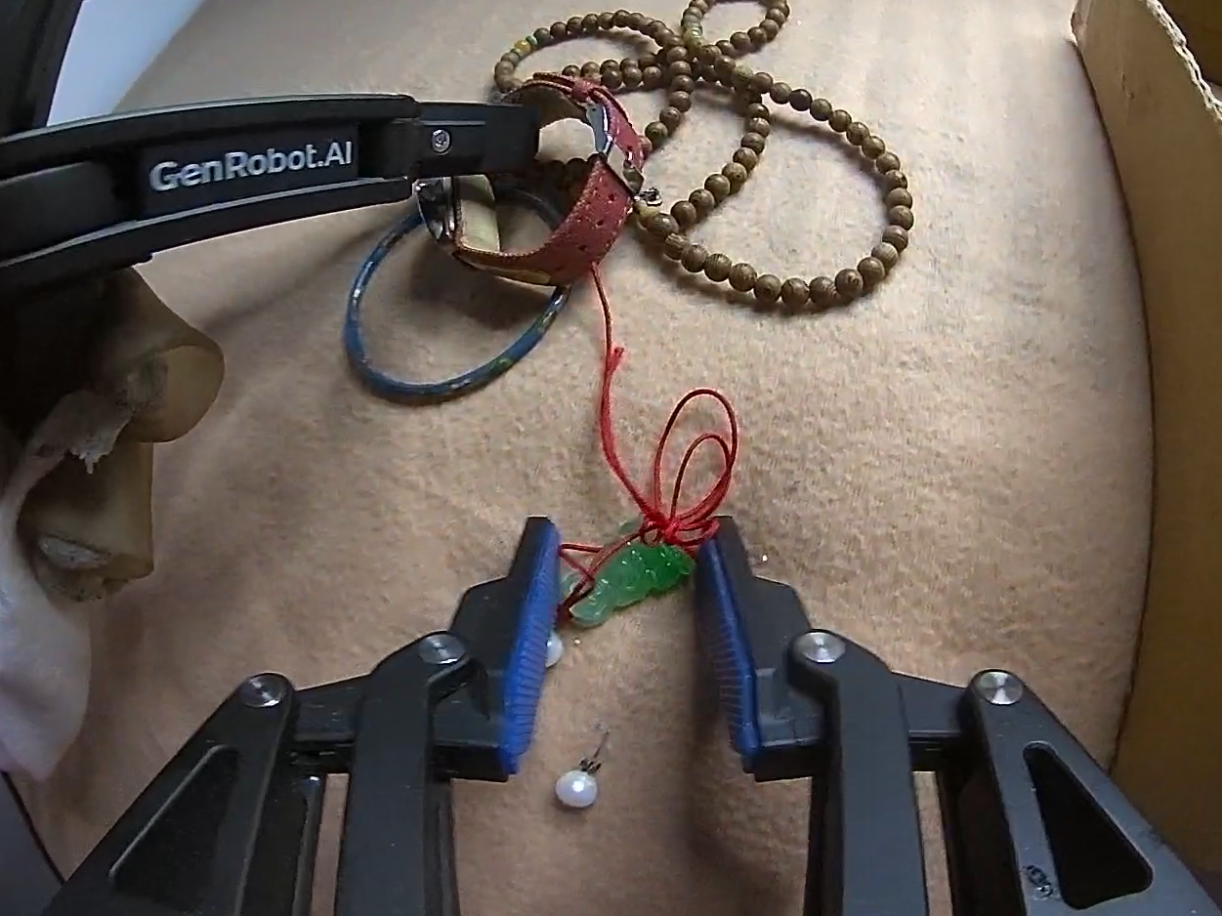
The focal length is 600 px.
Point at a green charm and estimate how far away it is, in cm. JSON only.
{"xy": [639, 569], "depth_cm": 11.9}
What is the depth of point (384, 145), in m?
0.089
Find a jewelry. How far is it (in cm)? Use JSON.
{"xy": [682, 62], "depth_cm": 16.5}
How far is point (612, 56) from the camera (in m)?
0.187
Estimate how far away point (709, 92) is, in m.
0.170
